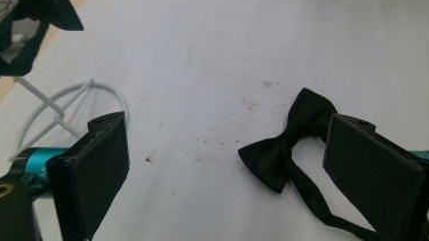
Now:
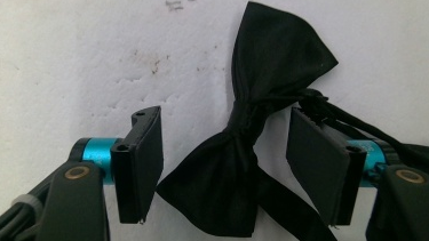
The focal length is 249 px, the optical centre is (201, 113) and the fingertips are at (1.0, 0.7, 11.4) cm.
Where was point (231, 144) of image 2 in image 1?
[279, 142]
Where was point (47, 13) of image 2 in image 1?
[208, 74]
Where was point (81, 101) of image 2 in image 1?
[211, 112]
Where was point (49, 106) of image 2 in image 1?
[195, 110]
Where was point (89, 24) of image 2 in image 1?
[225, 82]
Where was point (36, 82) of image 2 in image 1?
[192, 99]
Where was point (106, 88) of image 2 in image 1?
[225, 109]
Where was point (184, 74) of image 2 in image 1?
[264, 113]
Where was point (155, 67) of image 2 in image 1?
[250, 106]
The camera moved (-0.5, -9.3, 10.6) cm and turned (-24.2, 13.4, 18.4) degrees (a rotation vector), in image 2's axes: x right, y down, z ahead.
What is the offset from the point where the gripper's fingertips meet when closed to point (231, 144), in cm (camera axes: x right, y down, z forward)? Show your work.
Same point in image 1: (279, 142)
Lens distortion: small
With the camera's turn undone = (279, 142) rotated by (24.2, -13.4, -18.4) degrees = (209, 19)
Disparity in y = 19 − 144 = -125 px
Pixels from centre = 19 − 113 = -94 px
Depth = (focal length × move down − pixels from centre × move ahead) ÷ disparity = (249 × (-9.3) − (-94) × 10.6) ÷ (-125) = (-2315.7 − (-996.4)) ÷ (-125) = -1319.3 ÷ (-125) = 10.6 cm
Right of the camera = (x − centre x) × depth ÷ focal length = (231 − 201) × 10.6 ÷ 249 = 1.3 cm
Down from the camera = (y − centre y) × depth ÷ focal length = (144 − 113) × 10.6 ÷ 249 = 1.3 cm
Offset = (right, down, depth) − fingertips = (1.3, 1.3, 10.6) − (1.0, 0.7, 11.4) = (0.3, 0.6, -0.8) cm
Is that point where the fingertips would close? yes
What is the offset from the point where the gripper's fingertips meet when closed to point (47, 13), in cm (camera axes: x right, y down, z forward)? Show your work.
Same point in image 1: (208, 74)
Lens distortion: small
With the camera's turn undone = (208, 74) rotated by (24.2, -13.4, -18.4) degrees = (110, -41)
Disparity in x = 110 − 47 = 63 px
Pixels from centre = 110 − 201 = -91 px
Depth = (focal length × move right − pixels from centre × move ahead) ÷ disparity = (249 × (-0.5) − (-91) × 10.6) ÷ 63 = (-124.5 − (-964.6)) ÷ 63 = 840.1 ÷ 63 = 13.3 cm
Right of the camera = (x − centre x) × depth ÷ focal length = (47 − 201) × 13.3 ÷ 249 = -8.2 cm
Down from the camera = (y − centre y) × depth ÷ focal length = (13 − 113) × 13.3 ÷ 249 = -5.3 cm
Offset = (right, down, depth) − fingertips = (-8.2, -5.3, 13.3) − (1.0, 0.7, 11.4) = (-9.2, -6.0, 1.9) cm
Is that point where the fingertips would close? no
